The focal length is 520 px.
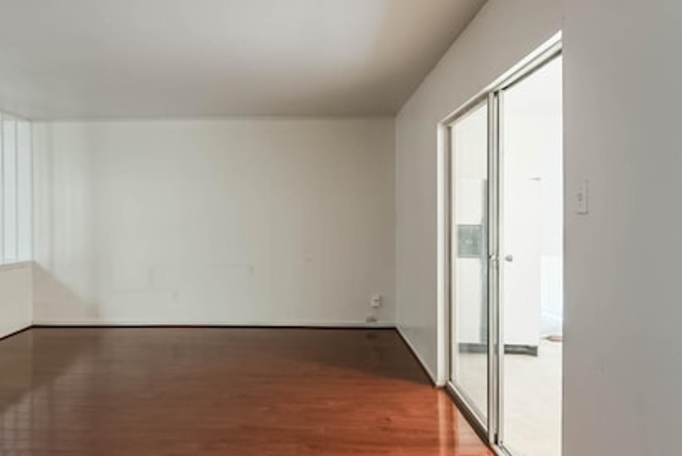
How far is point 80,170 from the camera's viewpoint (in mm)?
6395

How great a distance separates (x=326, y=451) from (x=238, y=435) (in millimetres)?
584

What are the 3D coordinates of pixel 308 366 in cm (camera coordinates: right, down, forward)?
(-31, 127, 477)

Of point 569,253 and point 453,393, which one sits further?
point 453,393

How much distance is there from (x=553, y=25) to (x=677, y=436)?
4.95 ft

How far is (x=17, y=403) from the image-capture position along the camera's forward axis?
3680 millimetres

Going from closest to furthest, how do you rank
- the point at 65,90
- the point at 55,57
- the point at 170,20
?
1. the point at 170,20
2. the point at 55,57
3. the point at 65,90

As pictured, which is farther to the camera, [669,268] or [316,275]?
[316,275]

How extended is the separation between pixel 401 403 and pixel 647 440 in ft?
7.98

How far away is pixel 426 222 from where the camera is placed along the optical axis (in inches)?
183

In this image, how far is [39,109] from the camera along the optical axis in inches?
222

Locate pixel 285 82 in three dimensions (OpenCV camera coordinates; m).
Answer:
(-0.52, -1.32, 4.69)

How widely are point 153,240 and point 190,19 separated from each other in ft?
13.0

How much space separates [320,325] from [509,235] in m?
2.54

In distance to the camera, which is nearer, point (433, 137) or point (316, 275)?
point (433, 137)

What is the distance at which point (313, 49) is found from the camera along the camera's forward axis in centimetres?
372

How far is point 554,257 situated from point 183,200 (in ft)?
15.2

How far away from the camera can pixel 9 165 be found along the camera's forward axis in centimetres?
610

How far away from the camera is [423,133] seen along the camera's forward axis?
4817 mm

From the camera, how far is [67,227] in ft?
21.0

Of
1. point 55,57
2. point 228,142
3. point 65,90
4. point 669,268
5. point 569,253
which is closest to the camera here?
point 669,268

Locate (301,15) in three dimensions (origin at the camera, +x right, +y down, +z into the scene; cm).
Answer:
(-24, -126, 308)

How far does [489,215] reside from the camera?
3128 millimetres
